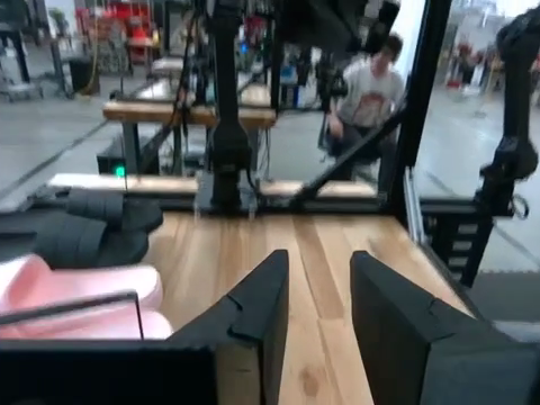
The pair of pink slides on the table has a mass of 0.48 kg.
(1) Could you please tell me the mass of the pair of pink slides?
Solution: 0.48 kg
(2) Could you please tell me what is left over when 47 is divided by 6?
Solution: The remainder is 5, because 6 times 7 is 42.
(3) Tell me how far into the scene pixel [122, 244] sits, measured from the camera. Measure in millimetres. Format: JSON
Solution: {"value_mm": 503}
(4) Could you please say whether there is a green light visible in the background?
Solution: Yes, a small green light is glowing in the background on the left.
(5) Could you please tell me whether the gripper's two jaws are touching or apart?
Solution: The two jaws are apart, with a gap between them.
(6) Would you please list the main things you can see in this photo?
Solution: Pink slides, black slides, wooden tabletop, gripper jaws, black robot arms, seated person
